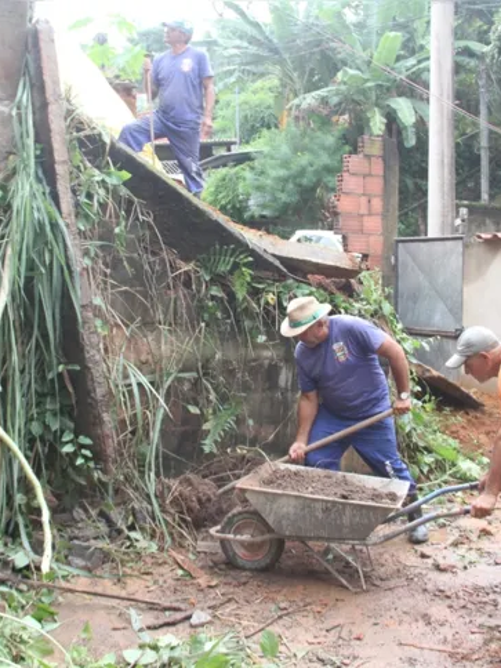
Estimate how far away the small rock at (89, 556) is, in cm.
471.5
